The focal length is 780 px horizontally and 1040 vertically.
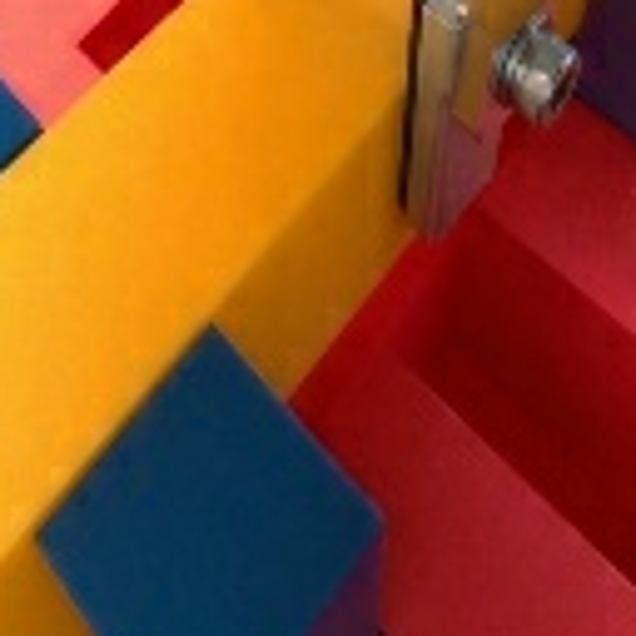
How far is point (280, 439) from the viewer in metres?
0.097

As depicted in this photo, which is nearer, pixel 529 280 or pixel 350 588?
pixel 350 588

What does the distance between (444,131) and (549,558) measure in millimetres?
64

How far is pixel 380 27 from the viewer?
0.122 metres

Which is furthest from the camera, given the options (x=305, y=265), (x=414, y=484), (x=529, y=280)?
(x=529, y=280)

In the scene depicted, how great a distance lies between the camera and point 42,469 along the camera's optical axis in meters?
0.094

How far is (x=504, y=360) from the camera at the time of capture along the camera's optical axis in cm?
19.9

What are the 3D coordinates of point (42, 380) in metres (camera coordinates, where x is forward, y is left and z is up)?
(0.099, 0.035, -0.006)

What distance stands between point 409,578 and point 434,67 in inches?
2.80

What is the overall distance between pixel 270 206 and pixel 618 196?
9.7 centimetres

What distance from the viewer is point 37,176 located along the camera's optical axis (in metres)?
0.111

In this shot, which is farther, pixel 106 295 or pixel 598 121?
pixel 598 121

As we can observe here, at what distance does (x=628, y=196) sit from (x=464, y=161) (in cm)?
6.6

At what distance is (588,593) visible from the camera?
14.0 cm

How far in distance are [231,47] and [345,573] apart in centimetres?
6.4

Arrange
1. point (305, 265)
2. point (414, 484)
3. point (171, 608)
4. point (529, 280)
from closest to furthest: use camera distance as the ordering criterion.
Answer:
point (171, 608), point (305, 265), point (414, 484), point (529, 280)

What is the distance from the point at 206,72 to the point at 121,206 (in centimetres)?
2.2

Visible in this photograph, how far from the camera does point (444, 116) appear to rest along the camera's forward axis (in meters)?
0.115

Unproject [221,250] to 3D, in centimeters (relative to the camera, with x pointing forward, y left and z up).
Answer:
(10.6, 1.3, 0.7)

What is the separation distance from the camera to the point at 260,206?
4.30 inches

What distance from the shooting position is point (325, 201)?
113 millimetres

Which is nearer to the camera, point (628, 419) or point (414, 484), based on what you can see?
point (414, 484)

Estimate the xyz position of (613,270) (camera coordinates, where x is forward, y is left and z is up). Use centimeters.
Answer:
(16.5, -6.3, 0.8)
